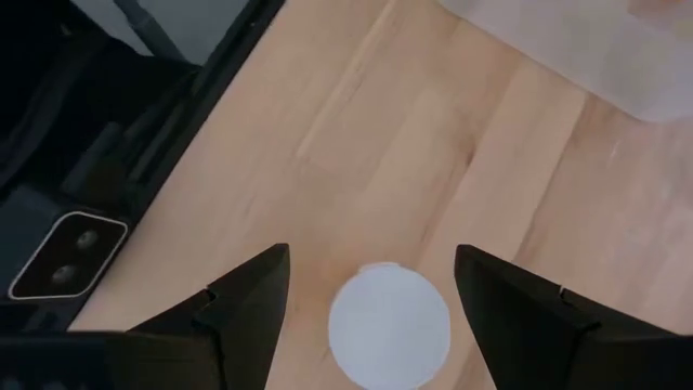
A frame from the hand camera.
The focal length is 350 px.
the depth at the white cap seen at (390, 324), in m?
0.126 m
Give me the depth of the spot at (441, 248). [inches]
7.8 in
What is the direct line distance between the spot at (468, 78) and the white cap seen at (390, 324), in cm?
16.2 cm
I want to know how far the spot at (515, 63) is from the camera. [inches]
8.6 in
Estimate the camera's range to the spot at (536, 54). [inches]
8.6 in
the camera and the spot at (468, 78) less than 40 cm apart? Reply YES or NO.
YES
